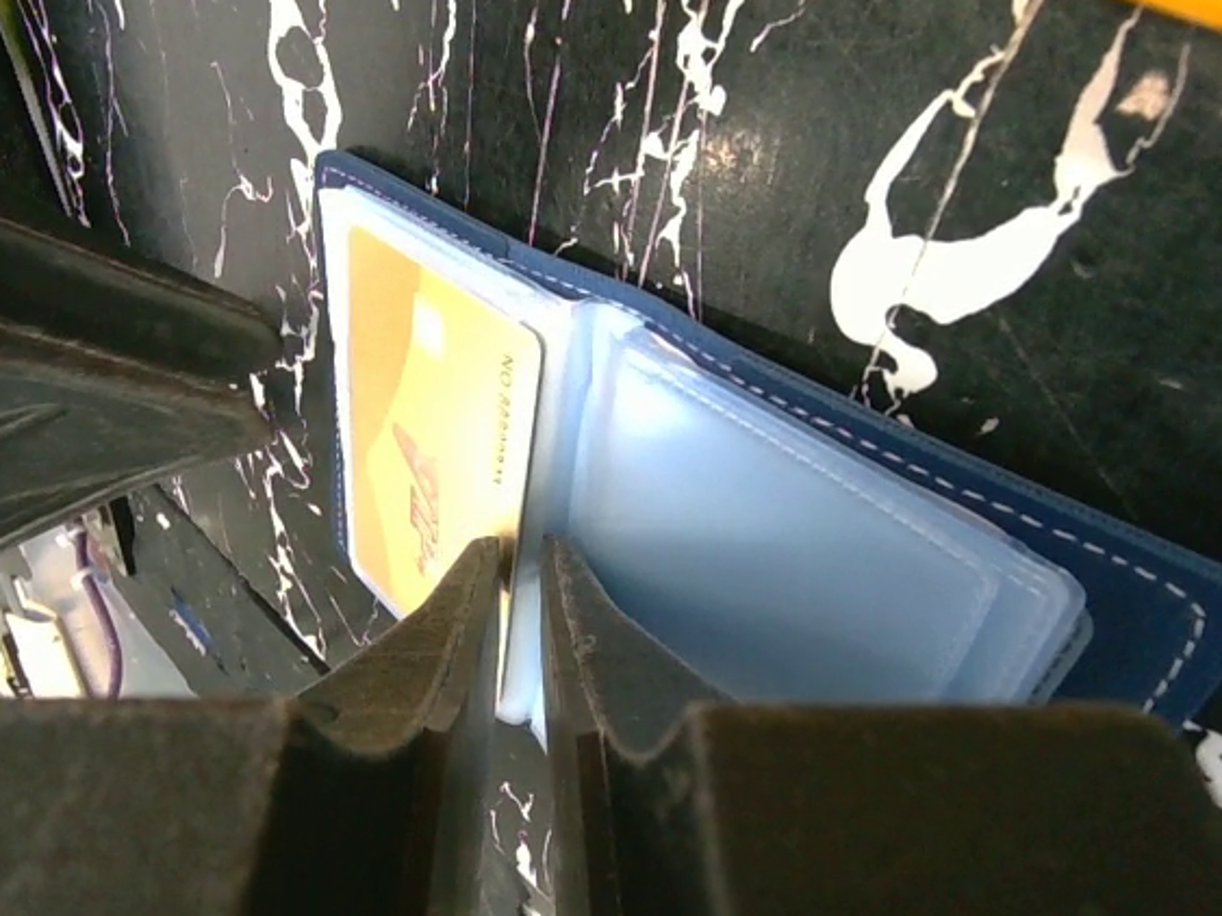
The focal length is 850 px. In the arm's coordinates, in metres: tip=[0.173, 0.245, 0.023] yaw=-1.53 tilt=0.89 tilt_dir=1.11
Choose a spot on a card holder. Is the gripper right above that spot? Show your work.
Card holder: at (815, 550)
Where the gripper would land: (520, 558)
Gap right in the picture ≈ 0.053 m
Gap up in the picture ≈ 0.029 m
Picture right, in the arm's axes = (cos(yaw), sin(yaw)) = (cos(-1.53), sin(-1.53)) = (0.041, -0.999)
Picture up, in the arm's axes = (-sin(yaw), cos(yaw)) = (0.999, 0.041)
Move = gap right * picture right + gap up * picture up = 0.053 * (0.041, -0.999) + 0.029 * (0.999, 0.041) = (0.031, -0.052) m
Goal = tip + move = (0.173, 0.245) + (0.031, -0.052) = (0.204, 0.193) m
Distance to move = sqrt(0.031^2 + (-0.052)^2) = 0.061 m
Lined up (within 0.02 m)? 0.061 >= 0.02, so no
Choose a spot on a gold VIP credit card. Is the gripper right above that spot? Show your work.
Gold VIP credit card: at (443, 365)
Where the gripper would land: (520, 558)
Gap right in the picture ≈ -0.017 m
Gap up in the picture ≈ 0.032 m
Picture right, in the arm's axes = (cos(yaw), sin(yaw)) = (cos(-1.53), sin(-1.53)) = (0.041, -0.999)
Picture up, in the arm's axes = (-sin(yaw), cos(yaw)) = (0.999, 0.041)
Move = gap right * picture right + gap up * picture up = -0.017 * (0.041, -0.999) + 0.032 * (0.999, 0.041) = (0.031, 0.018) m
Goal = tip + move = (0.173, 0.245) + (0.031, 0.018) = (0.204, 0.263) m
Distance to move = sqrt(0.031^2 + 0.018^2) = 0.036 m
Lined up (within 0.02 m)? 0.036 >= 0.02, so no
